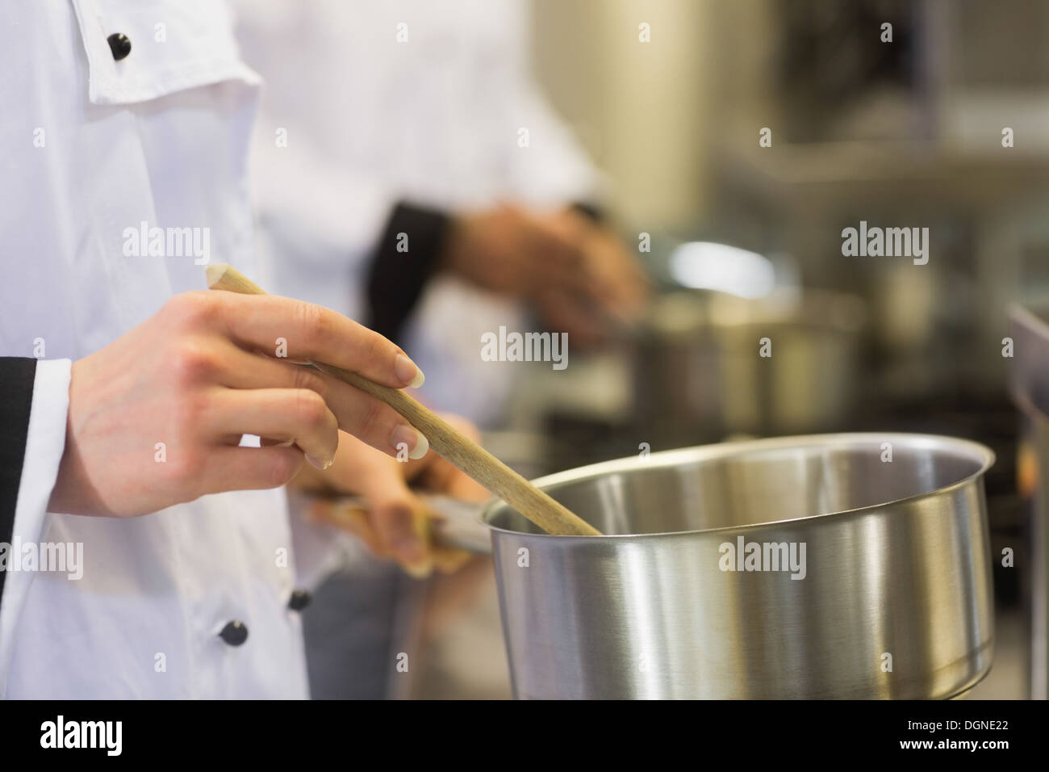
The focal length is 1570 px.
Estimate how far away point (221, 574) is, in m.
0.708
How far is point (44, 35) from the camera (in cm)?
63.7
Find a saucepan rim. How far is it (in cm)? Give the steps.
Location: (748, 449)
Endpoints: (483, 507), (992, 453)
Size in pixels = sqrt((992 - 483)**2 + (507 - 453)**2) = 512 px
Physical size ~ 22.3 cm
Depth = focal length * physical size / size in pixels = 1570 * 22.3 / 512 = 68.4 cm
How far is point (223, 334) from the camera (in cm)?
58.0
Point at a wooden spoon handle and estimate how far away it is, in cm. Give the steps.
Location: (443, 437)
Endpoints: (210, 267), (597, 534)
Size in pixels = sqrt((597 - 210)**2 + (534 - 267)**2) = 470 px
Physical size ~ 18.1 cm
Depth = focal length * physical size / size in pixels = 1570 * 18.1 / 470 = 60.5 cm
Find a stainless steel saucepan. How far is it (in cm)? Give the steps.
Location: (758, 572)
Endpoints: (502, 593), (988, 555)
Size in pixels = sqrt((988 - 502)**2 + (593 - 555)**2) = 487 px
Physical size ~ 17.8 cm
Depth = focal length * physical size / size in pixels = 1570 * 17.8 / 487 = 57.4 cm
